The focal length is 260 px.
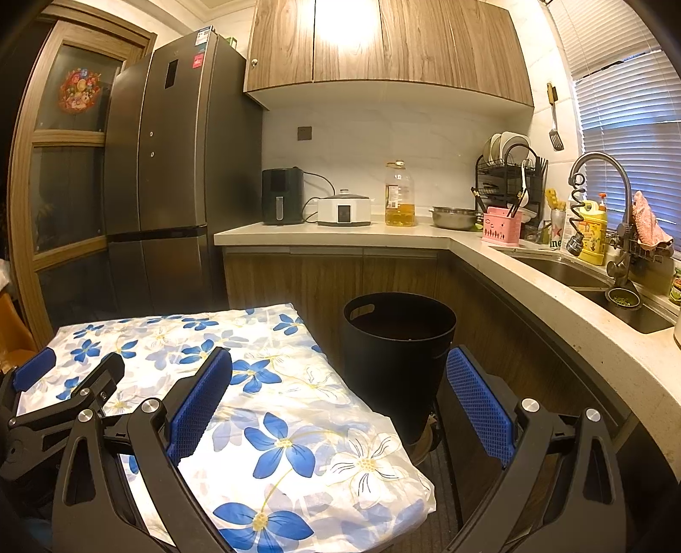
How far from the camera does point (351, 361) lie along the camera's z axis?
0.46m

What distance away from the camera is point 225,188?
1097mm

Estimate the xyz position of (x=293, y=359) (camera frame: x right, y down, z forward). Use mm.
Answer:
(-87, 155, 471)

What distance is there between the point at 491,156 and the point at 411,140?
480mm

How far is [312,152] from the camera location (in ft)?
4.71

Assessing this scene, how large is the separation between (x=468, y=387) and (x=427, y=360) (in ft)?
1.12

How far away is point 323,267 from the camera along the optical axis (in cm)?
104.7

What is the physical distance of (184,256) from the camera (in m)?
0.96

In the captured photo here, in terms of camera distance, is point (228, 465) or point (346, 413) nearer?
point (228, 465)

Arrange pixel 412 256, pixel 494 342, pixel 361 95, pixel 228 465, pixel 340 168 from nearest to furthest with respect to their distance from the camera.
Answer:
pixel 228 465
pixel 494 342
pixel 412 256
pixel 361 95
pixel 340 168

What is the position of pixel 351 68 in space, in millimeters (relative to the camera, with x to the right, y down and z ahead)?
(54, -983, 966)

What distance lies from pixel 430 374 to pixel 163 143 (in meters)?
1.23

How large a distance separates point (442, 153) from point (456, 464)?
1.51 m

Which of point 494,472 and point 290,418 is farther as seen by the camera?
point 494,472

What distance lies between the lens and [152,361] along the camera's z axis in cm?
39.2

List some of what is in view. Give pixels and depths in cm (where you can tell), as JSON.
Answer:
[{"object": "kitchen counter", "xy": [332, 232], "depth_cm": 102.1}, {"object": "black trash bin", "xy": [398, 340]}]

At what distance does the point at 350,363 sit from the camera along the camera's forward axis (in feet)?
1.54

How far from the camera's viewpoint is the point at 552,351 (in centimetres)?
33.0
